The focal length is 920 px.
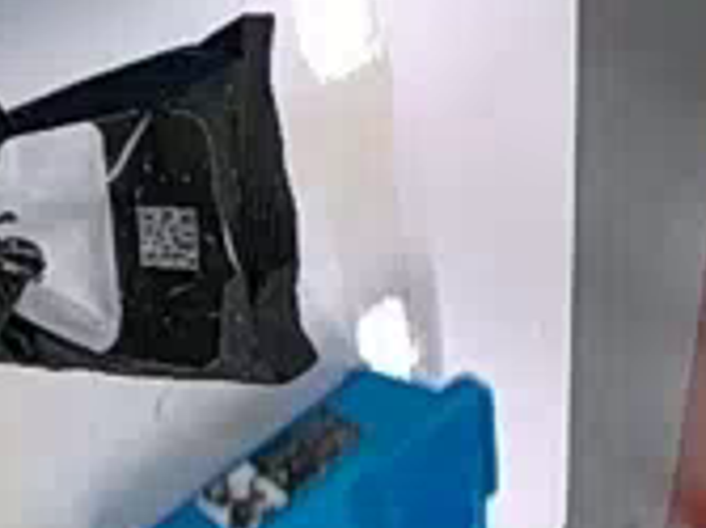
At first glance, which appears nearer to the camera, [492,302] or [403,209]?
[403,209]

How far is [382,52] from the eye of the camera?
1.469ft

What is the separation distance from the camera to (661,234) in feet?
8.95

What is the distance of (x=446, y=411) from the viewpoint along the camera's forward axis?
48.9 cm

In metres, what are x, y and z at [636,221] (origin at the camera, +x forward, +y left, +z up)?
(2.575, -0.781, 0.121)

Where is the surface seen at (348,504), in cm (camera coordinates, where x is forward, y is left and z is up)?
(61.2, 0.4, -15.8)

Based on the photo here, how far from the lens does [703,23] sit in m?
2.33

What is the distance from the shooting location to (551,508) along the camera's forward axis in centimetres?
86.9

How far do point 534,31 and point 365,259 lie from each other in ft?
0.54

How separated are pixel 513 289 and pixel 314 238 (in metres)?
0.21

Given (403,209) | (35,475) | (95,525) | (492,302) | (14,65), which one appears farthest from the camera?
(492,302)

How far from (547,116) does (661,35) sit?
181.5 centimetres

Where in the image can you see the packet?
[205,238]

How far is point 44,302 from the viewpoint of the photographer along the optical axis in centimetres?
19.7

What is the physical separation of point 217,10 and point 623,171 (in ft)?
7.08

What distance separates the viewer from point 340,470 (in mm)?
461

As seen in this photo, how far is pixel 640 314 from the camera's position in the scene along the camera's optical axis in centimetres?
288.1

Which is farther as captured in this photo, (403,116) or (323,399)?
(323,399)
